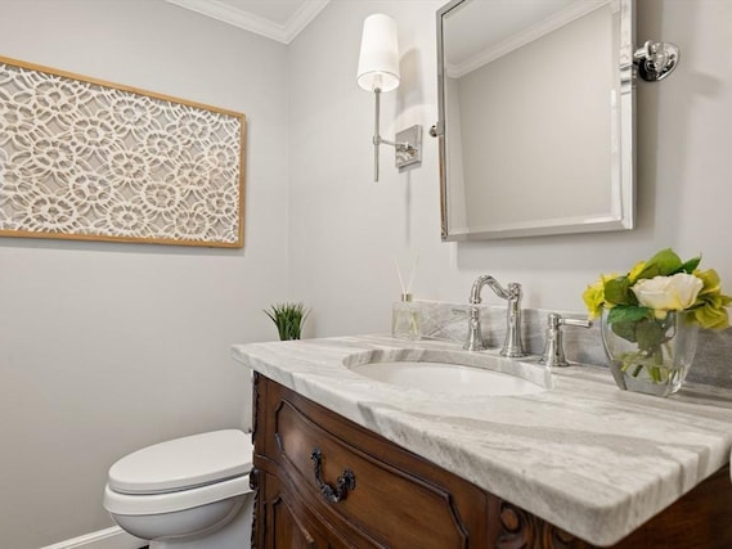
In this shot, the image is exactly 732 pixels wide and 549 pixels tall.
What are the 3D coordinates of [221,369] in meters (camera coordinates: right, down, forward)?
(-0.67, 0.45, 1.94)

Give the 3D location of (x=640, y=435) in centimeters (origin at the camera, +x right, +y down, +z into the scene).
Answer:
(30, 17, 45)

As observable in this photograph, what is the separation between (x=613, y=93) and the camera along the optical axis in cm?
79

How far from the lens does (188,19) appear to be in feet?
6.13

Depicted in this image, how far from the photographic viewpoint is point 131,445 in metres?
1.73

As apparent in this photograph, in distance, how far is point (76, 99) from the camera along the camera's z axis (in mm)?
1617

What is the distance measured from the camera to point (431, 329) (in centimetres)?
118

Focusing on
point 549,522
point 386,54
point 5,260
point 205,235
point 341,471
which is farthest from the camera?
point 205,235

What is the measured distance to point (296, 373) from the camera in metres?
0.71

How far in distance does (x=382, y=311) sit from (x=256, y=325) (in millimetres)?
849

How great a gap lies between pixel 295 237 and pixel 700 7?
5.48ft

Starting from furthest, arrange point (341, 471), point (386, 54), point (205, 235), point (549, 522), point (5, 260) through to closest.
1. point (205, 235)
2. point (5, 260)
3. point (386, 54)
4. point (341, 471)
5. point (549, 522)

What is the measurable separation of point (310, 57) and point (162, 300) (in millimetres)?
1298

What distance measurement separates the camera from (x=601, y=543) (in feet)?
0.98

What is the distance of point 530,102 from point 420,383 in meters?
0.70

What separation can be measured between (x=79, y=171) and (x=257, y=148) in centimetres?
76

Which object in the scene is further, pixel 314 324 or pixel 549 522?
pixel 314 324

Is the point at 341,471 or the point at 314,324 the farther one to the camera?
the point at 314,324

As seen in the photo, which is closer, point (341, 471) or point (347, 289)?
point (341, 471)

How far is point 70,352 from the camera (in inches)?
63.3

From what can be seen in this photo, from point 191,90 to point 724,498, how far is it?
7.04 feet

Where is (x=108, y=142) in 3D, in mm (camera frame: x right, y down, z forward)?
(-1042, -537, 1679)

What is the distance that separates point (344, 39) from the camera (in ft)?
5.54
